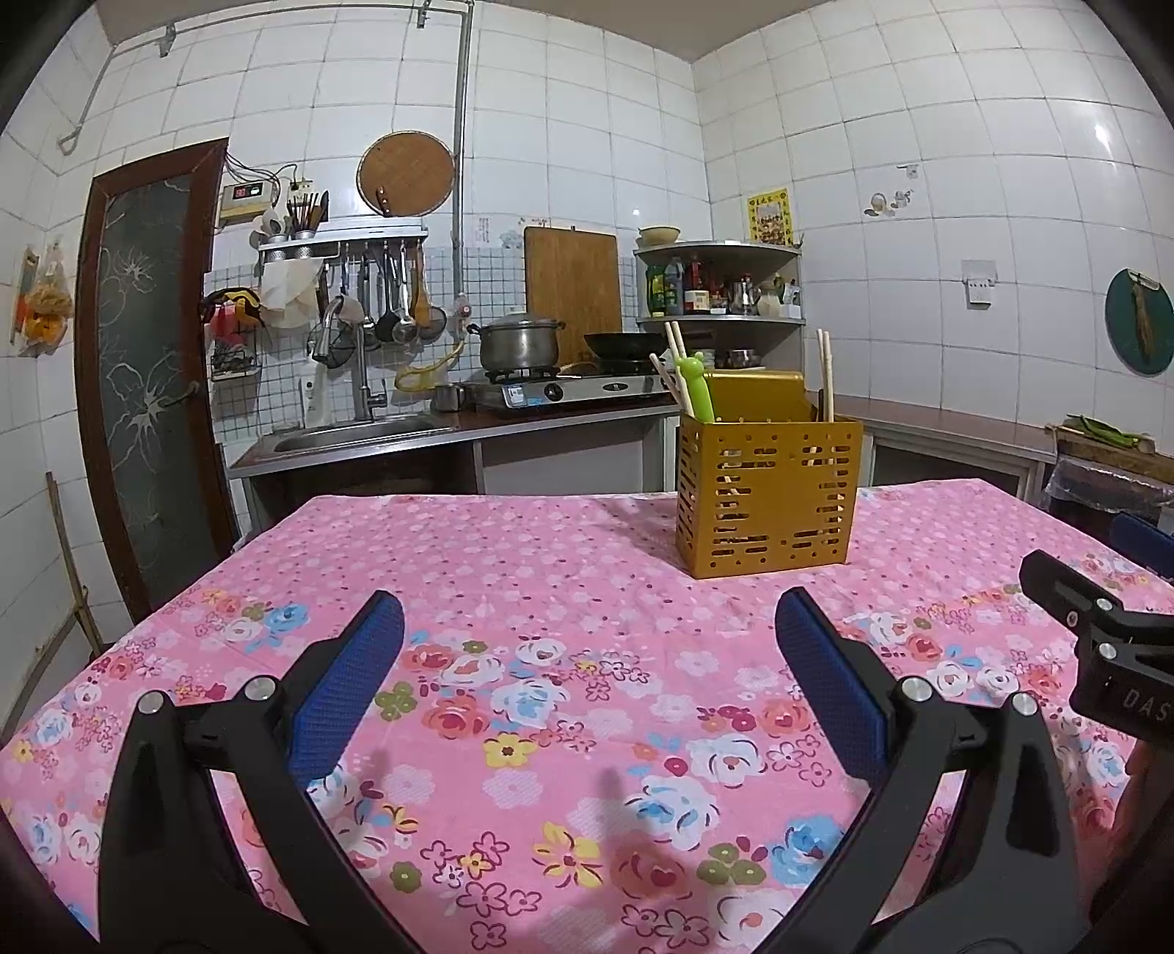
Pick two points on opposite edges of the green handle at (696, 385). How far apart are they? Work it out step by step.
Real size ≈ 5.4 cm
Opposite edges: (687, 356), (709, 422)
Apparent size = √((709 − 687)² + (422 − 356)²) = 70 px
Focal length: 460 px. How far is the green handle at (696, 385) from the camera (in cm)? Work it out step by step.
Distance = focal length × real size ÷ apparent size = 460 × 5.4 ÷ 70 = 35.5 cm
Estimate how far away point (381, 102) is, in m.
1.168
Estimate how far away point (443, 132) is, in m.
1.328
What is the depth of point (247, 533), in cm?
119.5
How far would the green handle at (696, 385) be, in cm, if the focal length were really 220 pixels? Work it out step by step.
Distance = focal length × real size ÷ apparent size = 220 × 5.4 ÷ 70 = 17.0 cm
